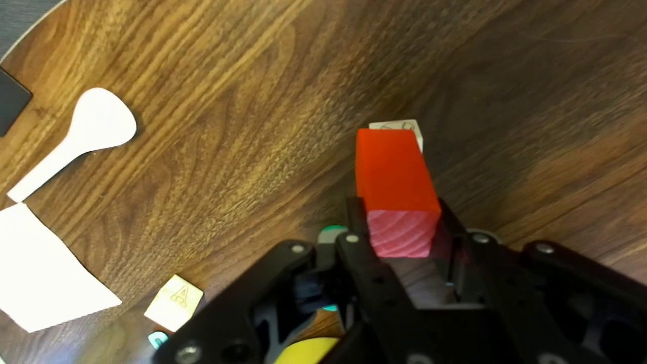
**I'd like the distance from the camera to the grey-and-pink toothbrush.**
No grey-and-pink toothbrush in view, so I can't say.

**Give me the depth of point column 44, row 110.**
10.0 in from the camera.

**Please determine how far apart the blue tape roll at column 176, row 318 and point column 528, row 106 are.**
I don't see any blue tape roll in this image.

**Find an orange block and give the pixel.**
column 396, row 171

**how far between point column 121, row 162 and point column 6, row 286**
Roughly 7.9 in in a straight line.

